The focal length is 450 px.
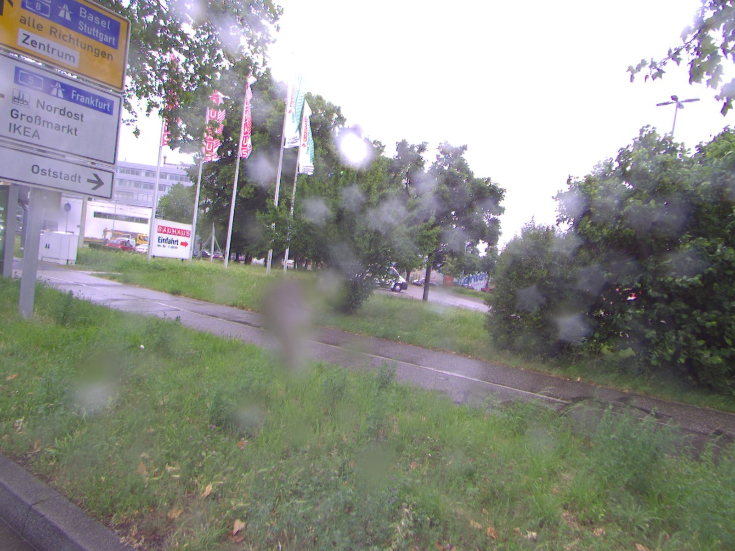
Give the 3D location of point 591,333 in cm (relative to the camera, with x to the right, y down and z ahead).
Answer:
(448, 112, 890)

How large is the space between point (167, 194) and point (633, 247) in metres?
9.32

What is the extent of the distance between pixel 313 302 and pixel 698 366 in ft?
36.6

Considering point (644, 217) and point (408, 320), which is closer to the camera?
point (644, 217)

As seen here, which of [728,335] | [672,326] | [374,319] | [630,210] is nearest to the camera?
[728,335]

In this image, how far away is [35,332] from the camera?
6.39 meters

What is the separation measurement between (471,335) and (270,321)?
17.2 feet

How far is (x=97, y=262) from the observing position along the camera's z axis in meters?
22.4

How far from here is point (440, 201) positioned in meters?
17.9

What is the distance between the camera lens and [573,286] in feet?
29.1

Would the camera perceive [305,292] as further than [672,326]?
Yes

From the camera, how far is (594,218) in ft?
33.1

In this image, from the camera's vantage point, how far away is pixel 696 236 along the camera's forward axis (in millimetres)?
8534

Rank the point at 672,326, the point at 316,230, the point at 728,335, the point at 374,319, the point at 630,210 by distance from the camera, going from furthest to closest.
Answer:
the point at 374,319 → the point at 316,230 → the point at 672,326 → the point at 630,210 → the point at 728,335

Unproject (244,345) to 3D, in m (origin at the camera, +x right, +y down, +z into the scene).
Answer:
(-1.93, 1.06, 7.16)

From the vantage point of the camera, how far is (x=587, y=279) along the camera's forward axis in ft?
29.2

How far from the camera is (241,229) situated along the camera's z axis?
51.5 metres

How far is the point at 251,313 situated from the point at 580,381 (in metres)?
8.34

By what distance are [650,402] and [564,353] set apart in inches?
125

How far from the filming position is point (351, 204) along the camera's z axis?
12275 mm

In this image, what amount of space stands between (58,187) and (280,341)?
429 centimetres

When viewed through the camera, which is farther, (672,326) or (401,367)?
(672,326)

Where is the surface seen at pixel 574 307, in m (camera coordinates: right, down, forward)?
(4.22, 0.63, 9.09)
